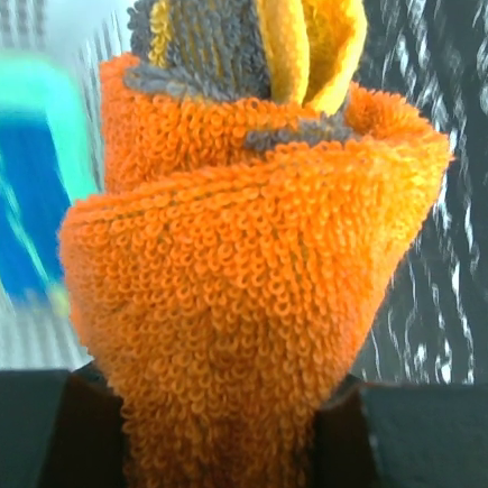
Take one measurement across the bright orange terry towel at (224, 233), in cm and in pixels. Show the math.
Actual span ≈ 4.9 cm
Endpoints: (88, 200), (391, 275)
Span in the image = √((391 - 88)² + (275 - 200)²) = 312 px
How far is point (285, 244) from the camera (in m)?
0.062
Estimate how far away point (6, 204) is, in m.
0.239
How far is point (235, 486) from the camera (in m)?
0.062
